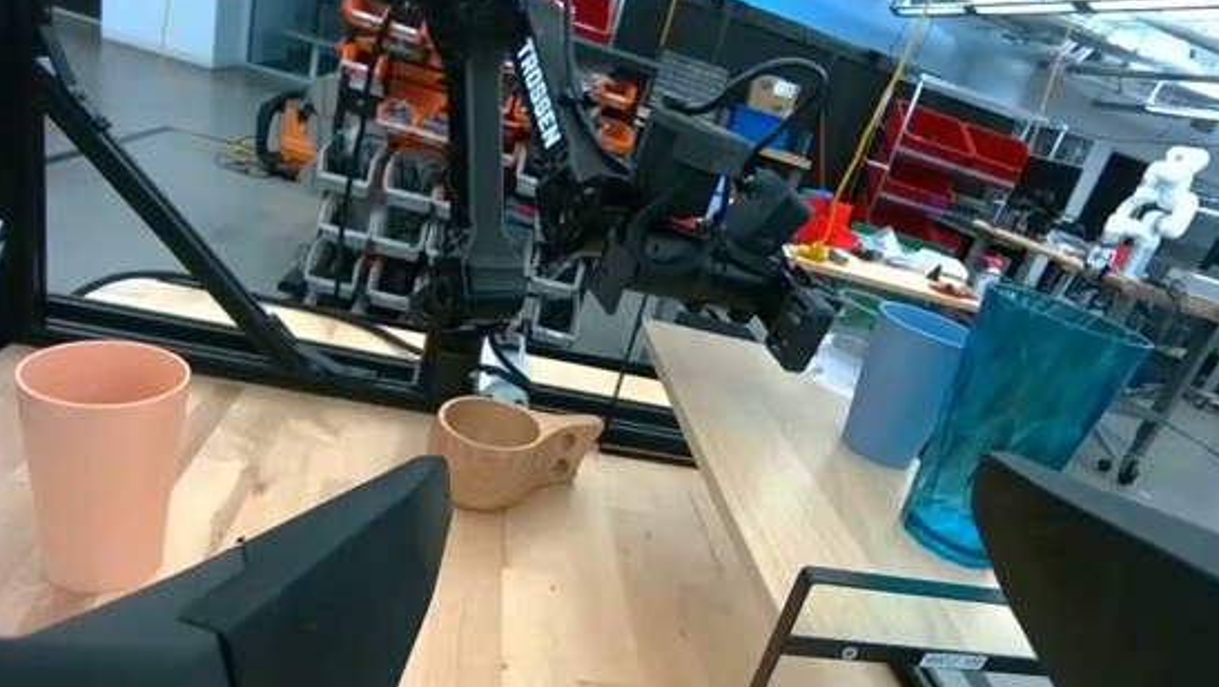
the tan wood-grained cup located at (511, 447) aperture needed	8.6 cm
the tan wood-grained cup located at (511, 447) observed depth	61.3 cm
